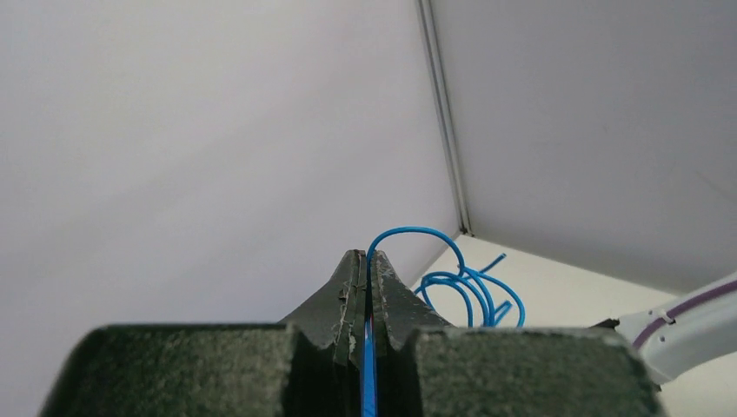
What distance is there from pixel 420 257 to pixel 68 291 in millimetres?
763

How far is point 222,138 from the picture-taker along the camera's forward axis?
59.7 cm

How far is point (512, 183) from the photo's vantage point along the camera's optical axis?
0.949 meters

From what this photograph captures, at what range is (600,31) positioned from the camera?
0.647m

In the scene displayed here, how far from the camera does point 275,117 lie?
2.142ft

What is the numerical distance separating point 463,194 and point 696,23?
611 millimetres

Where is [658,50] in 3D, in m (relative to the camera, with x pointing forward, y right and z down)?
(0.609, 0.465, -0.263)

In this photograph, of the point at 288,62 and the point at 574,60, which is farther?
the point at 574,60

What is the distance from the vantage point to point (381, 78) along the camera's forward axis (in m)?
0.799

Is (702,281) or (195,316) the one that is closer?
(195,316)

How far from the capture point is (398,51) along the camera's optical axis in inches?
32.17

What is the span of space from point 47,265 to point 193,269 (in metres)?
0.185

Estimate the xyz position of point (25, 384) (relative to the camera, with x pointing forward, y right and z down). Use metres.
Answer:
(0.489, -0.456, 0.226)

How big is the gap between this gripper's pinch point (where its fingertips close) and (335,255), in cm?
68.0

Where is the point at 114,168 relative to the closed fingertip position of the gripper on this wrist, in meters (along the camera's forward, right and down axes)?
(0.355, -0.349, -0.076)

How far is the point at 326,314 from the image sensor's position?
3.25 inches

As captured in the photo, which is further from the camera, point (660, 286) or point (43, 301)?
point (660, 286)

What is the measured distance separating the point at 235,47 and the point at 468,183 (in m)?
0.691

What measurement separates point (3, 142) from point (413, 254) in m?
0.818

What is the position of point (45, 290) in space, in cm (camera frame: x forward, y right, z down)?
(48.2, -42.5, 10.2)

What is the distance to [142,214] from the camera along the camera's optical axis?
54.1 cm

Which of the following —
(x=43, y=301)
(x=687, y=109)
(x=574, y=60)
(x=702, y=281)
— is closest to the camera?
(x=43, y=301)

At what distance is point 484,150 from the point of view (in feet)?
3.116

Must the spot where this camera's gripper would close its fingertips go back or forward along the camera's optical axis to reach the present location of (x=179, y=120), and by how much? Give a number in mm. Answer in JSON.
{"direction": "forward", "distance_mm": 399}

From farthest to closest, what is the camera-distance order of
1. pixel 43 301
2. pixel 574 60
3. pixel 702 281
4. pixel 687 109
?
pixel 702 281 → pixel 574 60 → pixel 687 109 → pixel 43 301

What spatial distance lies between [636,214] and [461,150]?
16.56 inches

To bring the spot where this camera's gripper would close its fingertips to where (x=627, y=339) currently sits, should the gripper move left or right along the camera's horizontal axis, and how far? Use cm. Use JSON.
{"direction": "right", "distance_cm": 27.1}
